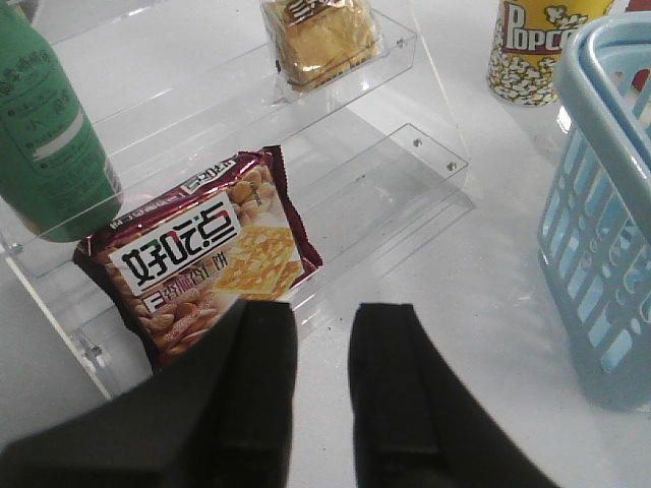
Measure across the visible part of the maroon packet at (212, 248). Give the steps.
Physical span ≈ 13.5 cm
Edge pixels: (116, 306), (290, 202)
Span in pixels = √((290 − 116)² + (306 − 202)²) = 203 px
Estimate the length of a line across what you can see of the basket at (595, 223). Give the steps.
Physical span ≈ 25.6 cm
Edge pixels: (594, 21), (594, 399)
Span in pixels = 399 − 21 = 378 px
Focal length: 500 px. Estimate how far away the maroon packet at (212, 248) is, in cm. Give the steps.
Depth = focal length × physical span ÷ span in pixels = 500 × 13.5 ÷ 203 = 33.3 cm
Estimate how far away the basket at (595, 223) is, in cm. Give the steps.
Depth = focal length × physical span ÷ span in pixels = 500 × 25.6 ÷ 378 = 33.9 cm
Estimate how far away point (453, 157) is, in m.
0.51
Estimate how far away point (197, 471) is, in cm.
6.7
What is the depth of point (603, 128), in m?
0.26
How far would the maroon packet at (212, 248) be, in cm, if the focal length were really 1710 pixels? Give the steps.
Depth = focal length × physical span ÷ span in pixels = 1710 × 13.5 ÷ 203 = 113.7 cm
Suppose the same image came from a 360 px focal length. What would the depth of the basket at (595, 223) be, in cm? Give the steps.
Depth = focal length × physical span ÷ span in pixels = 360 × 25.6 ÷ 378 = 24.4 cm
